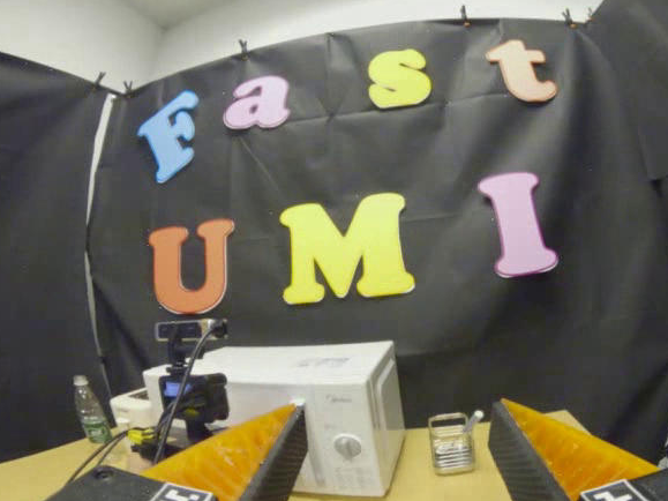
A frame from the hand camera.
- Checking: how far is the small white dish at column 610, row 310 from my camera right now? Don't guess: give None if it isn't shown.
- None
- Which of these two is further from the camera: the surface at column 242, row 184, the microwave at column 334, row 406? Don't guess: give None if it isn't shown.
- the surface at column 242, row 184
- What is the depth value of the surface at column 332, row 143?
- about 41.4 inches
- Which of the surface at column 462, row 157 and the surface at column 259, row 19 is the camera farther from?
- the surface at column 259, row 19
